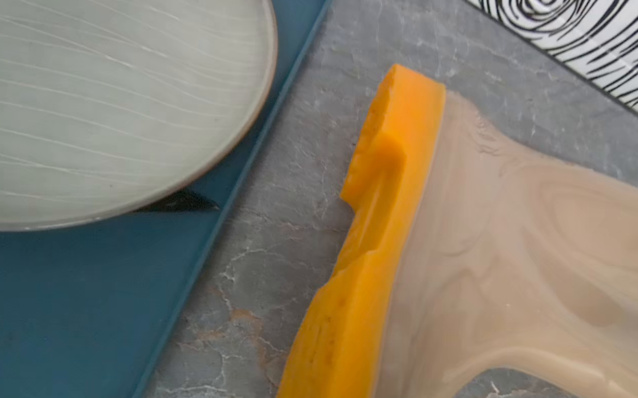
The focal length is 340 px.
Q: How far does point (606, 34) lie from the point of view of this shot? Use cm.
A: 29.6 cm
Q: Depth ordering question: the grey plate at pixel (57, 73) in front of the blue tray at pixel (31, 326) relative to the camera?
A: no
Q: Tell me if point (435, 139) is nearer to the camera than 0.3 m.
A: yes
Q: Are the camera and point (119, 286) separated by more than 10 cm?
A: yes
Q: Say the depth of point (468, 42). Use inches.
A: 10.9 in
